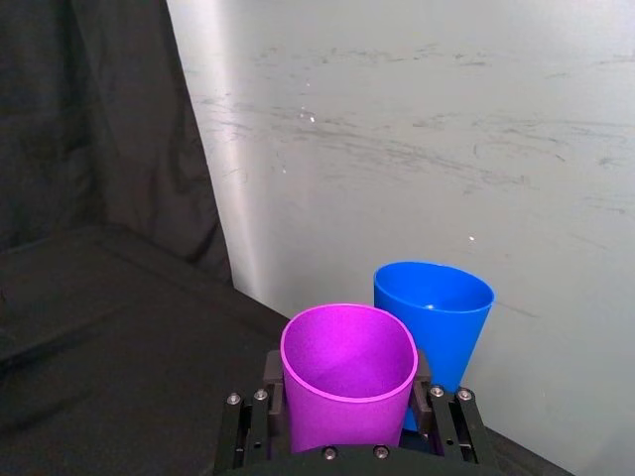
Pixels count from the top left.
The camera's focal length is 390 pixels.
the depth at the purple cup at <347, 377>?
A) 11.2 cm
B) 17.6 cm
B

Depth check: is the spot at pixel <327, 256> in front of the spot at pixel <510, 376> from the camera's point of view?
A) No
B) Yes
A

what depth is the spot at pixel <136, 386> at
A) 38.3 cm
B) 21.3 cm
A

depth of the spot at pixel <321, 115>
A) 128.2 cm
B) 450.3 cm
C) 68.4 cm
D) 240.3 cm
C

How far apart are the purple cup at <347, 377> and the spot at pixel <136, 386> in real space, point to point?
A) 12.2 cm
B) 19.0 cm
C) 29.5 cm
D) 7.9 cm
C

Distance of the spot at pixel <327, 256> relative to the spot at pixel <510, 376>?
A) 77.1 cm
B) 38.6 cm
B

